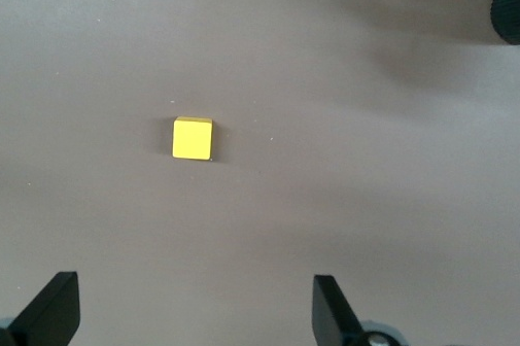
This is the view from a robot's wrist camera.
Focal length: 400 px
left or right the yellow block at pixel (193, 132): left
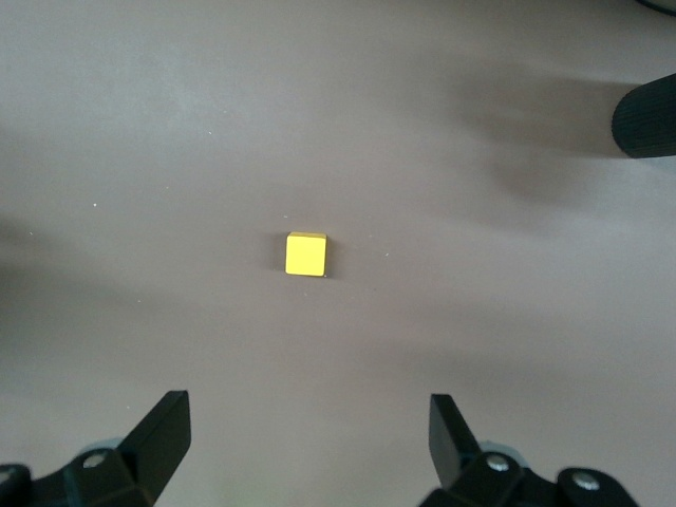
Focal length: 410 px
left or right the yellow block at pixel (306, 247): left
